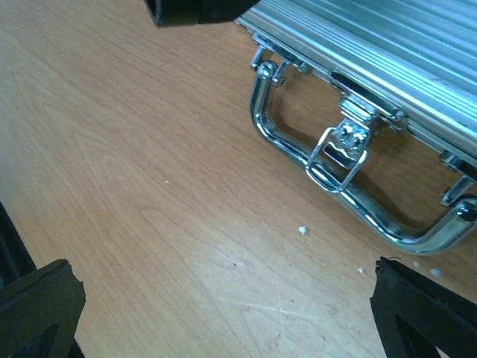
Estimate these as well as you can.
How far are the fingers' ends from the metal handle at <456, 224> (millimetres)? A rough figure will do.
84
